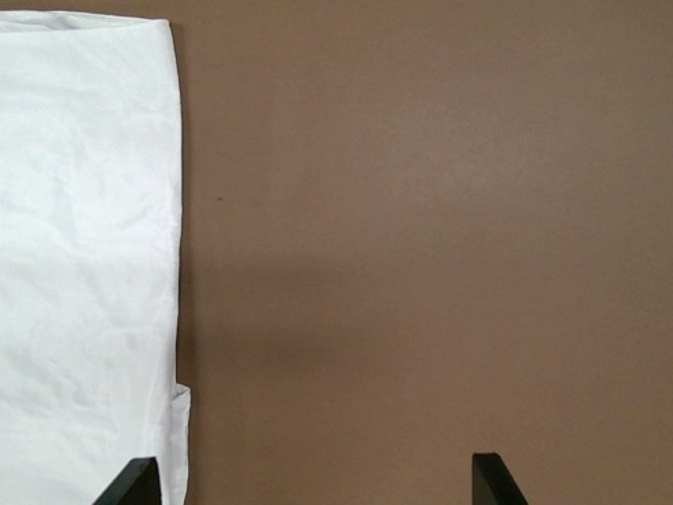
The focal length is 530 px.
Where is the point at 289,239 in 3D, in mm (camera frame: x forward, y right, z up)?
(600, -53, 14)

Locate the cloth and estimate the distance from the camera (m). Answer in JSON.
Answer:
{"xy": [48, 146], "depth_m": 0.598}

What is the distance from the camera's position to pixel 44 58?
0.59m

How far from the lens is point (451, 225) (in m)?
0.58

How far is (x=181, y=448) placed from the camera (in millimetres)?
618

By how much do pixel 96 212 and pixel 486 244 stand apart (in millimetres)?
435

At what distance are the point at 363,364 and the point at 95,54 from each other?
0.45m

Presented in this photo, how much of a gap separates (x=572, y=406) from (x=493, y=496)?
53.3 cm

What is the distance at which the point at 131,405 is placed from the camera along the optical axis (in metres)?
0.60

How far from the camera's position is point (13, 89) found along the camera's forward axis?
0.59 meters

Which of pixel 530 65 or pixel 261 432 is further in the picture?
pixel 261 432

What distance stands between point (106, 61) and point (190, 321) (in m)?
0.30

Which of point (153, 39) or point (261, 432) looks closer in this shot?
point (153, 39)

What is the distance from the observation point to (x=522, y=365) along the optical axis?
0.59 metres

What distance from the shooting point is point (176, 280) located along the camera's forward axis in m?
0.60

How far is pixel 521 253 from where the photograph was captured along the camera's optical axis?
578mm

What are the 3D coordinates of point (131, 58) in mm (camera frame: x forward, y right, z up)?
(581, -220, 208)
